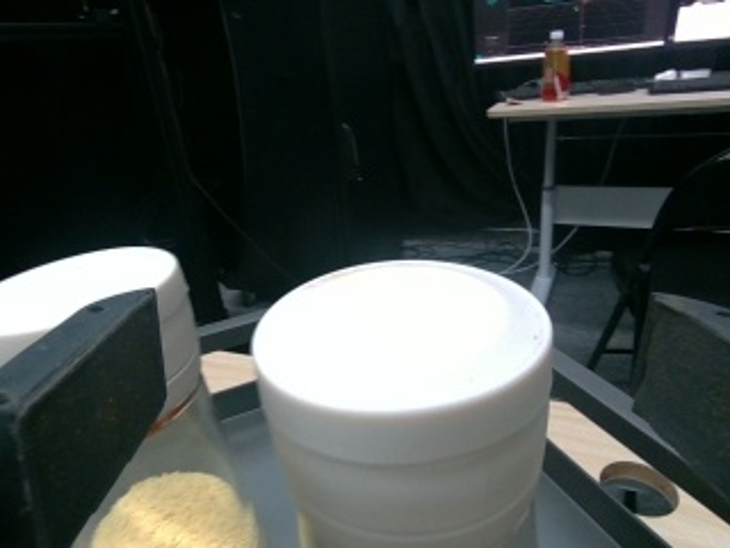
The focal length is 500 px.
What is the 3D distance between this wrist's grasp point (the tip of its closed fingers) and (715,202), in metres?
0.901

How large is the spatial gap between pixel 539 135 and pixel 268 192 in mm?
1028

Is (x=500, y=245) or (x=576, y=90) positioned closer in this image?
(x=576, y=90)

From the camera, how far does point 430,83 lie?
1.986 metres

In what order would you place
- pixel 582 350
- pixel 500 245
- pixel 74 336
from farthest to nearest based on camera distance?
pixel 500 245, pixel 582 350, pixel 74 336

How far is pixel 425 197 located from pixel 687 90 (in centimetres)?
105.7

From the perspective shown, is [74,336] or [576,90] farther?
[576,90]

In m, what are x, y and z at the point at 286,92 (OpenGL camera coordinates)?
(-0.247, 0.567, -1.542)

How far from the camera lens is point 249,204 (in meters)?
1.750

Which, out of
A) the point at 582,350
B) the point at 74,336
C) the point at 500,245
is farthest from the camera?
the point at 500,245

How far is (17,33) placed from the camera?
103.3cm

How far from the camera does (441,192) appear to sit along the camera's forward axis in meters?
2.163

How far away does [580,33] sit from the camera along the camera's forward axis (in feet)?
5.197

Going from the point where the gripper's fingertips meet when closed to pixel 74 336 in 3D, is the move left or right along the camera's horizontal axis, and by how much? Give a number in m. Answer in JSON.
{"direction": "left", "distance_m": 0.049}

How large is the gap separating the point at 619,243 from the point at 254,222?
1.368 metres

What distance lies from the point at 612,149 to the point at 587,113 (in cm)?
42.8

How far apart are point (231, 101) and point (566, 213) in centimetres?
123.8

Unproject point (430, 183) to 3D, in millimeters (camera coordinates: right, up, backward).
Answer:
(280, 390, -2159)

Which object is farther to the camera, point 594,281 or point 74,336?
point 594,281

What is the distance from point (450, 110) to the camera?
6.568 feet

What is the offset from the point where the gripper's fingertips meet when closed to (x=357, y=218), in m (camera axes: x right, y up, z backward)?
(-0.035, 0.207, -1.650)

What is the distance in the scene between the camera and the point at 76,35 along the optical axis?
3.772 feet

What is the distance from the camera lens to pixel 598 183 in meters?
1.779

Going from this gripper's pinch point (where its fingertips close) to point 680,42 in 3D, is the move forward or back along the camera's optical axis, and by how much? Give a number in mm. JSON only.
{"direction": "forward", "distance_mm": 1386}

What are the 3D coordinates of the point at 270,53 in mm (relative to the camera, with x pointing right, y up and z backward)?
(-289, 672, -1503)

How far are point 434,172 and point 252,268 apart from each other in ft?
2.878

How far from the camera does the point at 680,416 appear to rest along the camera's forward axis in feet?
0.274
